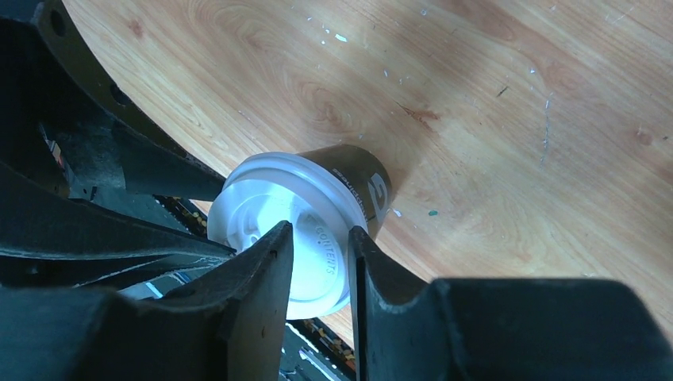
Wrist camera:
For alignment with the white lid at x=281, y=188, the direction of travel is left.
